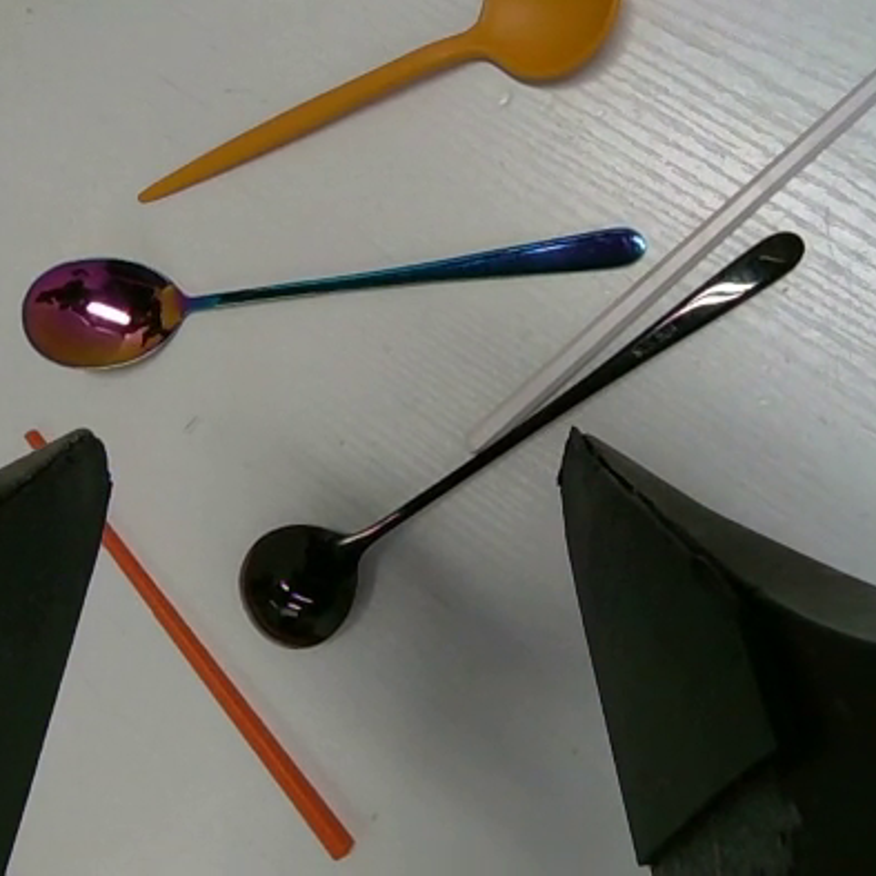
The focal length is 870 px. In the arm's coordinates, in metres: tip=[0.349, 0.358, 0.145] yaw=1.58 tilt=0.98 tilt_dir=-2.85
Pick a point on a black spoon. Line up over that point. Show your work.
Black spoon: pixel (525, 421)
Spot straight below the gripper: (505, 424)
Gap right in the picture ≈ 0.007 m
Gap up in the picture ≈ 0.001 m
Picture right, in the arm's axes = (cos(yaw), sin(yaw)) = (cos(1.58), sin(1.58)) = (-0.009, 1.000)
Picture up, in the arm's axes = (-sin(yaw), cos(yaw)) = (-1.000, -0.009)
Move = gap right × picture right + gap up × picture up = 0.007 × (-0.009, 1.000) + 0.001 × (-1.000, -0.009) = (-0.001, 0.007) m
Goal = tip + move = (0.349, 0.358) + (-0.001, 0.007) = (0.348, 0.365) m
Length of the move = √((-0.001)² + 0.007²) = 0.007 m
Already lined up (within 0.02 m)? 0.007 < 0.02, so yes
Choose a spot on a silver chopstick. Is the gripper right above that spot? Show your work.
Silver chopstick: pixel (814, 143)
Spot straight below the gripper: (505, 424)
Gap right in the picture ≈ 0.086 m
Gap up in the picture ≈ 0.077 m
Picture right, in the arm's axes = (cos(yaw), sin(yaw)) = (cos(1.58), sin(1.58)) = (-0.009, 1.000)
Picture up, in the arm's axes = (-sin(yaw), cos(yaw)) = (-1.000, -0.009)
Move = gap right × picture right + gap up × picture up = 0.086 × (-0.009, 1.000) + 0.077 × (-1.000, -0.009) = (-0.078, 0.085) m
Goal = tip + move = (0.349, 0.358) + (-0.078, 0.085) = (0.271, 0.443) m
Length of the move = √((-0.078)² + 0.085²) = 0.115 m
Lined up (within 0.02 m)? 0.115 ≥ 0.02, so no
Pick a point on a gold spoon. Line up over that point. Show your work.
Gold spoon: pixel (414, 65)
Spot straight below the gripper: (505, 424)
Gap right in the picture ≈ -0.026 m
Gap up in the picture ≈ 0.111 m
Picture right, in the arm's axes = (cos(yaw), sin(yaw)) = (cos(1.58), sin(1.58)) = (-0.009, 1.000)
Picture up, in the arm's axes = (-sin(yaw), cos(yaw)) = (-1.000, -0.009)
Move = gap right × picture right + gap up × picture up = -0.026 × (-0.009, 1.000) + 0.111 × (-1.000, -0.009) = (-0.111, -0.027) m
Goal = tip + move = (0.349, 0.358) + (-0.111, -0.027) = (0.238, 0.331) m
Length of the move = √((-0.111)² + (-0.027)²) = 0.114 m
Already lined up (within 0.02 m)? 0.114 ≥ 0.02, so no
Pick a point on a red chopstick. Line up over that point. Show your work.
Red chopstick: pixel (203, 665)
Spot straight below the gripper: (505, 424)
Gap right in the picture ≈ -0.108 m
Gap up in the picture ≈ -0.088 m
Picture right, in the arm's axes = (cos(yaw), sin(yaw)) = (cos(1.58), sin(1.58)) = (-0.009, 1.000)
Picture up, in the arm's axes = (-sin(yaw), cos(yaw)) = (-1.000, -0.009)
Move = gap right × picture right + gap up × picture up = -0.108 × (-0.009, 1.000) + (-0.088) × (-1.000, -0.009) = (0.089, -0.107) m
Goal = tip + move = (0.349, 0.358) + (0.089, -0.107) = (0.438, 0.251) m
Length of the move = √(0.089² + (-0.107)²) = 0.139 m
Already lined up (within 0.02 m)? 0.139 ≥ 0.02, so no
